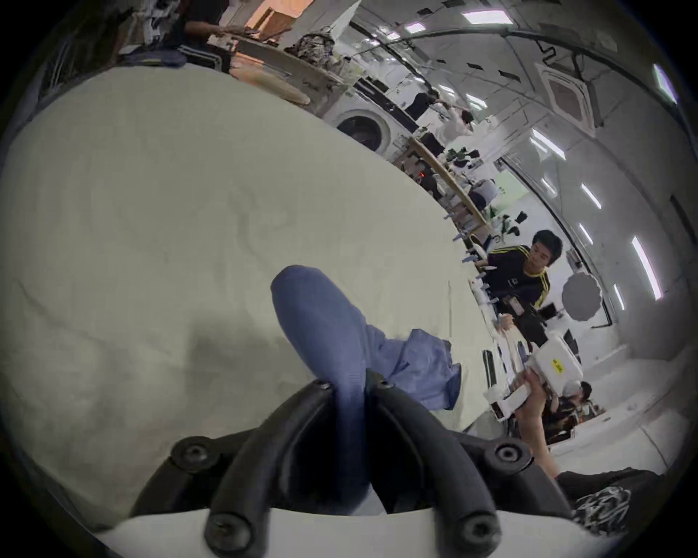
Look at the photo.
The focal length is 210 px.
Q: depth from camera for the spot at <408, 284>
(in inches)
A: 18.4
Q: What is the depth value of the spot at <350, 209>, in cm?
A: 46.5
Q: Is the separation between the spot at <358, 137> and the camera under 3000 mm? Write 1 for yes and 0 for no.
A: 1
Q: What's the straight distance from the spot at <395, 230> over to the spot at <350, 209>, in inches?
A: 6.4
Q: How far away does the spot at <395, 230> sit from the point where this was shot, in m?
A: 0.565
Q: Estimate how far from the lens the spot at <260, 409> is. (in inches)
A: 6.9
